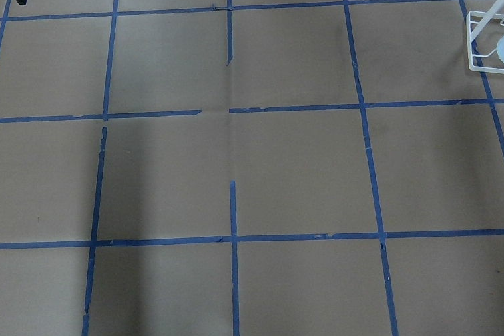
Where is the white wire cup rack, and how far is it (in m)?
(482, 27), 0.884 m
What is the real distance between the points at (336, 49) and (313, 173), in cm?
26.5
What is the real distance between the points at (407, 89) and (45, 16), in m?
0.757
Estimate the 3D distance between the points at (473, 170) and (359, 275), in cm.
27.8
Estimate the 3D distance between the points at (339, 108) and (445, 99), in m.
0.199
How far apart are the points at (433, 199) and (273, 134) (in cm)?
29.5
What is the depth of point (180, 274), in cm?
76.8
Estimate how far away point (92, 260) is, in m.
0.783
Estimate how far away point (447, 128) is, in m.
0.844
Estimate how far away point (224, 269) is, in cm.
76.7
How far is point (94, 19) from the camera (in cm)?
99.3
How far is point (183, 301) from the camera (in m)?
0.749
